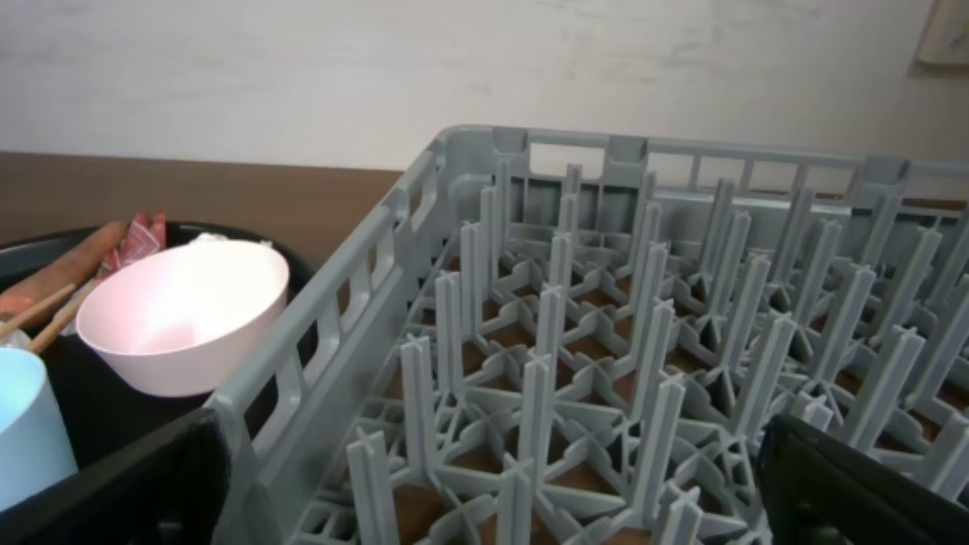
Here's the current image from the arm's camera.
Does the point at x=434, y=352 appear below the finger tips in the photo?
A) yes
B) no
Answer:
B
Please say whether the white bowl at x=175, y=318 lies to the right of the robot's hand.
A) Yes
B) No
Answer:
B
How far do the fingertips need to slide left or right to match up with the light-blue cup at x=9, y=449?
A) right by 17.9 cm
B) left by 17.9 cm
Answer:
B
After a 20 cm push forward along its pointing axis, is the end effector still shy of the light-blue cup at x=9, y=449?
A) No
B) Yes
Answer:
A
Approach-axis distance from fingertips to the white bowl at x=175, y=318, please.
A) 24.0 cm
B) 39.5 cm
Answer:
A
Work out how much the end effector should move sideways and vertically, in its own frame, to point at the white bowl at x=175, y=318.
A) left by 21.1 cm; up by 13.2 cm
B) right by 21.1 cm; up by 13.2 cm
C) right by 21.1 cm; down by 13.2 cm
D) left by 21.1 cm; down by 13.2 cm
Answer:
D
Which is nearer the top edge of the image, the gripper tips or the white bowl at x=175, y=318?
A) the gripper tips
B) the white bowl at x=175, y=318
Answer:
B
